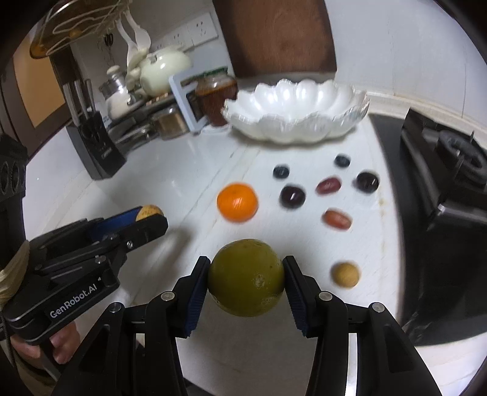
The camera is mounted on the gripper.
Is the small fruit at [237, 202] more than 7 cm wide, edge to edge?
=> nope
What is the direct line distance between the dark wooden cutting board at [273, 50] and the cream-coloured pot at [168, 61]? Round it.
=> 26 cm
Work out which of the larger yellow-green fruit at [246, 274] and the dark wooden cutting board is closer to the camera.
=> the larger yellow-green fruit
